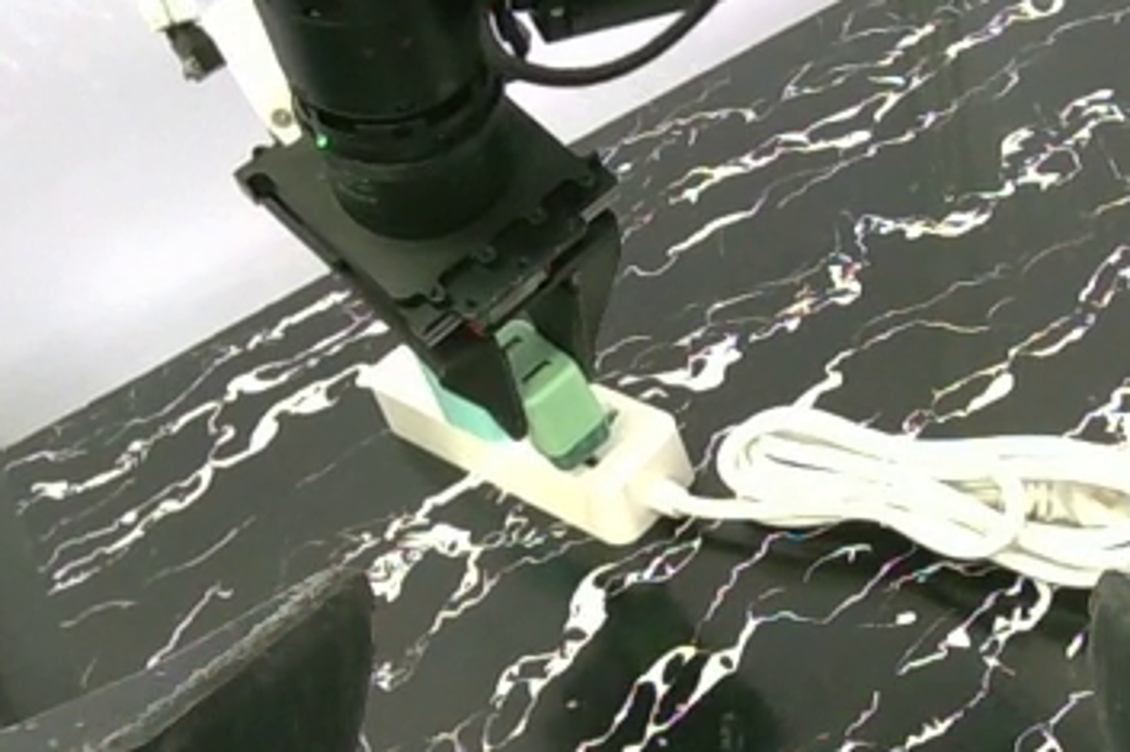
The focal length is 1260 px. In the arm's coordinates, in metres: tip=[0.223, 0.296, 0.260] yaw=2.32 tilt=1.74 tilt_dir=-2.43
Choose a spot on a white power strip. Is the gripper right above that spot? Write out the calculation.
White power strip: pixel (603, 494)
Going straight down, the gripper lands: below the image
Error right in the image ≈ -0.094 m
Error up in the image ≈ 0.259 m
Image right, in the arm's axes = (cos(yaw), sin(yaw)) = (cos(2.32), sin(2.32)) = (-0.681, 0.732)
Image up, in the arm's axes = (-sin(yaw), cos(yaw)) = (-0.732, -0.681)
Move = error right * image right + error up * image up = -0.094 * (-0.681, 0.732) + 0.259 * (-0.732, -0.681) = (-0.126, -0.245) m
Goal = tip + move = (0.223, 0.296) + (-0.126, -0.245) = (0.097, 0.051) m
Distance to move = sqrt((-0.126)^2 + (-0.245)^2) = 0.276 m
Lined up (within 0.02 m)? 0.276 >= 0.02, so no
